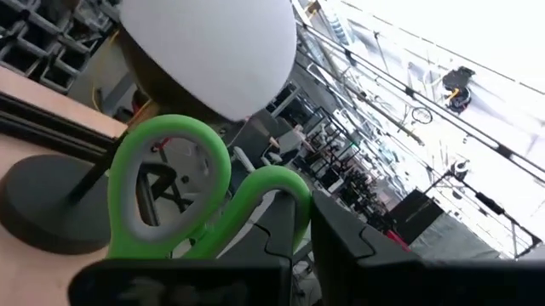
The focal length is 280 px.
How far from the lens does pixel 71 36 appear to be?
163.1cm

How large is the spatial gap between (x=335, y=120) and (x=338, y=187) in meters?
1.239

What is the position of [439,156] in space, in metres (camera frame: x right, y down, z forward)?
(2.510, 0.040, 4.117)

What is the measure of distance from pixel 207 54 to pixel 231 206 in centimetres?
19.9

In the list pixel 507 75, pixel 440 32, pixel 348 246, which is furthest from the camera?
pixel 440 32

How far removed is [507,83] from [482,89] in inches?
10.95

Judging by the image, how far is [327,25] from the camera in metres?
5.105

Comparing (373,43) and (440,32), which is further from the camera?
(373,43)

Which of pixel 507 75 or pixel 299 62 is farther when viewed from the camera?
pixel 299 62

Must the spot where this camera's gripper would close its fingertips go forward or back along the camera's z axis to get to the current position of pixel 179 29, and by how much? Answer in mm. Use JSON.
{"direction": "forward", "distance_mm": 138}

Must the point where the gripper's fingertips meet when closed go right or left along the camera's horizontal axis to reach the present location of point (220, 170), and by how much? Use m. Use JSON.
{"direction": "left", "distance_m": 0.029}

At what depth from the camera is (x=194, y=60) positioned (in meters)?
0.256

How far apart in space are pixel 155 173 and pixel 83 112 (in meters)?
0.192

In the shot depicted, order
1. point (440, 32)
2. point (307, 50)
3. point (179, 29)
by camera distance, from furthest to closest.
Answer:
1. point (307, 50)
2. point (440, 32)
3. point (179, 29)

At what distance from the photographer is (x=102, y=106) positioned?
7.184ft

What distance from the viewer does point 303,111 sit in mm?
5248

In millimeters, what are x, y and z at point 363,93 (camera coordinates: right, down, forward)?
(1592, -1086, 4866)

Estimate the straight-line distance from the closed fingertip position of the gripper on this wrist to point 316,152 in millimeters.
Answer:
5110

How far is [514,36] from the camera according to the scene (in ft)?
9.705

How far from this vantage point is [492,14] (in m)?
3.029

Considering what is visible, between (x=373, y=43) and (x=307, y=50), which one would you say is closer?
(x=373, y=43)

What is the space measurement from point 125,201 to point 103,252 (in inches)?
13.44

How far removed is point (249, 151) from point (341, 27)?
3620 mm

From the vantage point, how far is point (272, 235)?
0.068 m

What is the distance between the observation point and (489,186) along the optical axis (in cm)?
370.4

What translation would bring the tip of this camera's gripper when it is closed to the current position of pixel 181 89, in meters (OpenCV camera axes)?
(-0.099, -0.081, 0.157)

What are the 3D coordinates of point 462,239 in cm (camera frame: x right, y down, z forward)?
(245.2, 110.4, 352.3)
